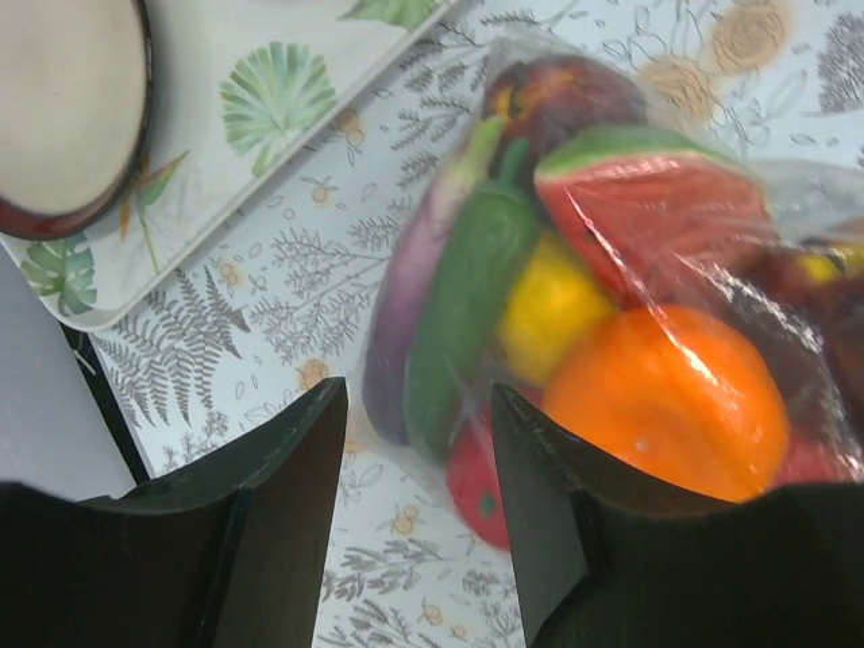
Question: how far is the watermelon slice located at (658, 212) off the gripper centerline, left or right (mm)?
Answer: 74 mm right

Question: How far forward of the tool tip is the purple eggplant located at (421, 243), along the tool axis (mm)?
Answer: 68 mm

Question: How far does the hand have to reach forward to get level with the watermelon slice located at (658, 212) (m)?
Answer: 0.049 m

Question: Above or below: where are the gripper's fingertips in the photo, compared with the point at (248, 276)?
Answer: Below

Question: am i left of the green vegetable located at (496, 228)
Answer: Yes

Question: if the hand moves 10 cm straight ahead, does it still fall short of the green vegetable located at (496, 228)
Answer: No

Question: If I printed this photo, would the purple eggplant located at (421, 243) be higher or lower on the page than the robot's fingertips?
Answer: Higher

